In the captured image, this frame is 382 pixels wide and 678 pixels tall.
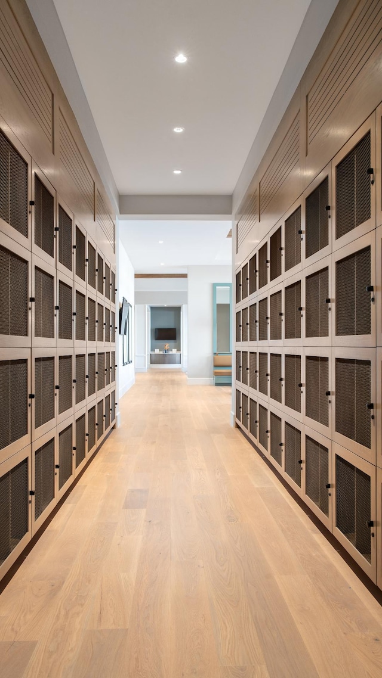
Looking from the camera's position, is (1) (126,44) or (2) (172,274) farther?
(2) (172,274)

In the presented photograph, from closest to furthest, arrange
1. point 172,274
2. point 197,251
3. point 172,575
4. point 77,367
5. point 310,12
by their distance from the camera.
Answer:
1. point 172,575
2. point 310,12
3. point 77,367
4. point 197,251
5. point 172,274

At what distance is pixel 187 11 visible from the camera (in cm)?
270

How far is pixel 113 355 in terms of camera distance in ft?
18.2

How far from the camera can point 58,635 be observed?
165 centimetres

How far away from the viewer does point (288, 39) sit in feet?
9.68

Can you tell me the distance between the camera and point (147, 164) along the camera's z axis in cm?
502

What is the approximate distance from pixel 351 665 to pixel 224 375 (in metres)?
9.76

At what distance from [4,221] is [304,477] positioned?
2190 millimetres

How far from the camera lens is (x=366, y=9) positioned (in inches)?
74.3

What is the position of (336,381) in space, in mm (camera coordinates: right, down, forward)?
(717, 210, 2297)

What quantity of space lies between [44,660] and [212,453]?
3.02 m

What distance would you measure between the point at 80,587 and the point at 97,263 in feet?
9.79

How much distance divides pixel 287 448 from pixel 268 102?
273cm

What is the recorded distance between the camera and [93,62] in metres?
3.19

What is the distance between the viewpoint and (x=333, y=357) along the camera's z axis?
2305 mm

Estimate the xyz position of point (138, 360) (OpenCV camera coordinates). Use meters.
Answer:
(-1.93, 0.80, 17.05)

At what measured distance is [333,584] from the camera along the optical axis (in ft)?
6.55

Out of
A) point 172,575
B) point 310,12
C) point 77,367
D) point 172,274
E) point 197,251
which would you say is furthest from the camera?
point 172,274

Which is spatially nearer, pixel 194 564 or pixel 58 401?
pixel 194 564

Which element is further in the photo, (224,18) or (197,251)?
(197,251)

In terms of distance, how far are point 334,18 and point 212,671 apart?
2809 mm

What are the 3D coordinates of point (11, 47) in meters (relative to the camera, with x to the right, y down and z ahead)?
(-0.78, -1.26, 2.01)
